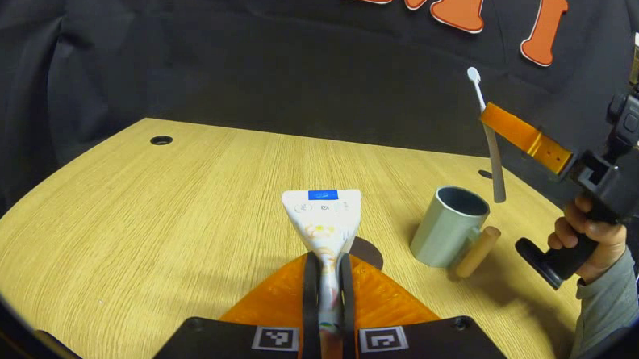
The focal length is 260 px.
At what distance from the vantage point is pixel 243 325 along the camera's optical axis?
7.3 centimetres

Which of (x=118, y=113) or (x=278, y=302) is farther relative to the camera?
(x=118, y=113)

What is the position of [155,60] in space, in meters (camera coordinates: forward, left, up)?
(0.481, 0.414, 0.315)

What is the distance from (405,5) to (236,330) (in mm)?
649

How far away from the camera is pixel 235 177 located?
0.45 meters

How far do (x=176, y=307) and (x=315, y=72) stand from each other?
56.3cm

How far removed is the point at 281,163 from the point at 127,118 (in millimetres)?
499

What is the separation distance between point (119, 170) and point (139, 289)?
293 millimetres

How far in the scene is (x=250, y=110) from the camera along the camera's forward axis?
1.971 ft

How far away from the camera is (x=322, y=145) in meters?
0.63

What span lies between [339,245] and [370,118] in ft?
1.83

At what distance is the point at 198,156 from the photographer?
18.99 inches

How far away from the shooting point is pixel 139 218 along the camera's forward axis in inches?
11.71

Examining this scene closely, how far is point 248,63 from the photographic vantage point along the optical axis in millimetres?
516

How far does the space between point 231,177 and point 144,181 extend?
0.16m

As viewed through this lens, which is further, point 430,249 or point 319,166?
point 319,166

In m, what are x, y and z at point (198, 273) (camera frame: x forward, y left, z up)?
(0.249, 0.134, -0.122)

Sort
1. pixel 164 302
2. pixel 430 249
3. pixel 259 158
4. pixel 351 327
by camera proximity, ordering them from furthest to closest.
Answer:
pixel 259 158, pixel 430 249, pixel 164 302, pixel 351 327

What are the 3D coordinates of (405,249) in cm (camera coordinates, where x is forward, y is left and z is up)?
(34.4, -12.0, -11.7)

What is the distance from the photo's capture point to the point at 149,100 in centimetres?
55.3

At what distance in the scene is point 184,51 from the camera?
18.75 inches

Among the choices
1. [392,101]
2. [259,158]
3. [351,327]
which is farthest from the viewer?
[392,101]

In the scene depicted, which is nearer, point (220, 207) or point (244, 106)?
point (220, 207)
